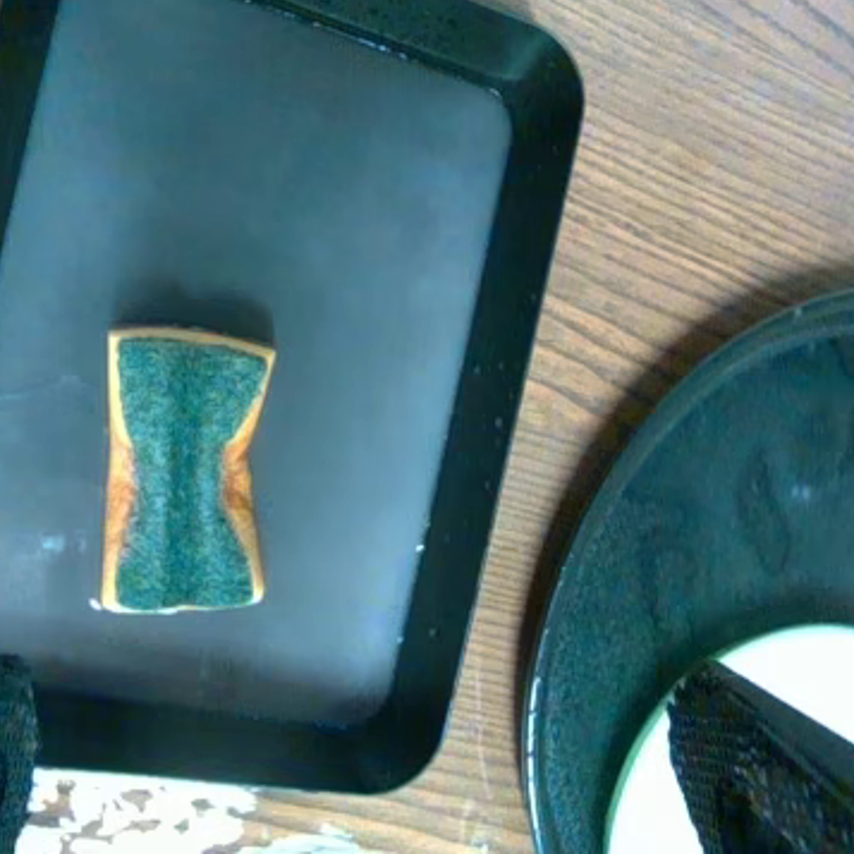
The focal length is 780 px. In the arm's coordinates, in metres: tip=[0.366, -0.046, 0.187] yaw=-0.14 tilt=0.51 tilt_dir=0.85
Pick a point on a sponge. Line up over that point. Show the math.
Sponge: at (187, 374)
Where the gripper would land: (203, 509)
Gap right in the picture ~ -0.005 m
Gap up in the picture ~ 0.044 m
Picture right, in the arm's axes = (cos(yaw), sin(yaw)) = (cos(-0.14), sin(-0.14)) = (0.990, -0.140)
Picture up, in the arm's axes = (-sin(yaw), cos(yaw)) = (0.140, 0.990)
Move = gap right * picture right + gap up * picture up = -0.005 * (0.990, -0.140) + 0.044 * (0.140, 0.990) = (0.001, 0.044) m
Goal = tip + move = (0.366, -0.046) + (0.001, 0.044) = (0.367, -0.002) m
Length of the move = sqrt(0.001**2 + 0.044**2) = 0.044 m
Lined up to begin with (within 0.02 m)? 0.044 >= 0.02, so no
